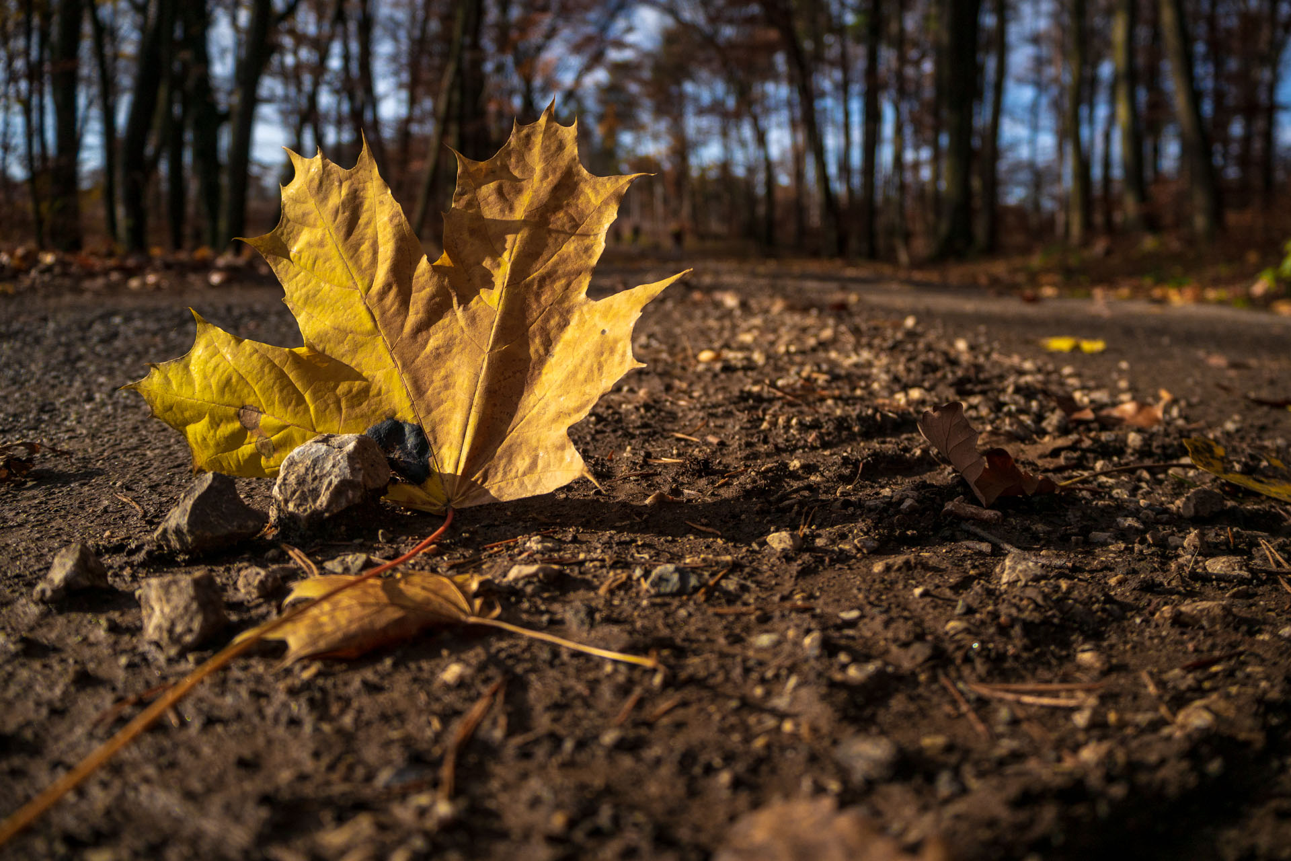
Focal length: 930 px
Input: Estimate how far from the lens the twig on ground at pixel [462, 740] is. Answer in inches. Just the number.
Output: 6.2
